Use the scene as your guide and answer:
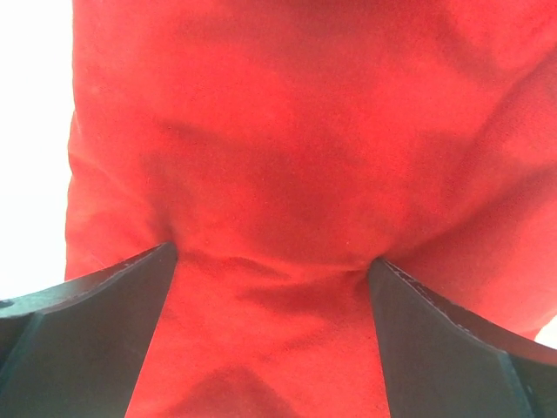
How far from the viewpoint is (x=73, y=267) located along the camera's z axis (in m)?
0.157

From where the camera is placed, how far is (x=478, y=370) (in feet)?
0.230

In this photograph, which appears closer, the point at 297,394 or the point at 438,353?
the point at 438,353

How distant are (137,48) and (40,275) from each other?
153 mm

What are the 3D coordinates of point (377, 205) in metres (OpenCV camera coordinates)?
(0.037, -0.006, 0.129)

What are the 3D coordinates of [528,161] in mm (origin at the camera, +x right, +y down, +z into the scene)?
(90, -22, 120)

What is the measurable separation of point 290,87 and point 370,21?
0.106 feet

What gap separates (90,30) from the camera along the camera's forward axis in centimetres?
11.6

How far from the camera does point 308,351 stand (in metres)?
0.161

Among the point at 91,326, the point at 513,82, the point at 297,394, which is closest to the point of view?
the point at 91,326

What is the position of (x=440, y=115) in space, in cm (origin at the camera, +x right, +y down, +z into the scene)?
(5.6, -3.7, 11.6)

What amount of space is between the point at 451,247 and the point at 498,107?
55mm

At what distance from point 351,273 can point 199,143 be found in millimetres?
83

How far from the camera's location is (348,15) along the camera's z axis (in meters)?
0.104

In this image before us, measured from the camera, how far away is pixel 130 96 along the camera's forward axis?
4.74 inches

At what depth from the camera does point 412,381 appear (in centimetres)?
10.0

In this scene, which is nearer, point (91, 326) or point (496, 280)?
point (91, 326)

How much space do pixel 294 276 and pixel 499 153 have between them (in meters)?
0.090

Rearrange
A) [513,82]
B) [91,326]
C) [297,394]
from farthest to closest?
[297,394] > [513,82] > [91,326]

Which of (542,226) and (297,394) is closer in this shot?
(542,226)

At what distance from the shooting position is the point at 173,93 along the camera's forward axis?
0.118 m

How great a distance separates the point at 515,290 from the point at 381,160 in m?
0.083

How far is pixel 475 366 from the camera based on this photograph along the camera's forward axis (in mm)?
71
